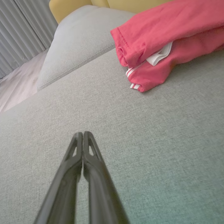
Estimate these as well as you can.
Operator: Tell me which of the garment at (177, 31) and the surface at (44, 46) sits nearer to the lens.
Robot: the garment at (177, 31)
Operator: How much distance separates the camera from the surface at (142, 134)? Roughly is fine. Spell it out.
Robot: nineteen centimetres
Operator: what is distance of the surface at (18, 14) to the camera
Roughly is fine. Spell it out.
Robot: two hundred ninety-two centimetres
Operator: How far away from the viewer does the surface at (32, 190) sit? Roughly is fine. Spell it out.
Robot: eighteen centimetres
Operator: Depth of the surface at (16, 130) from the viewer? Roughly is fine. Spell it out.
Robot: twenty-nine centimetres
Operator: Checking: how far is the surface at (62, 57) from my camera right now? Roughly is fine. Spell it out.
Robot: sixty-five centimetres
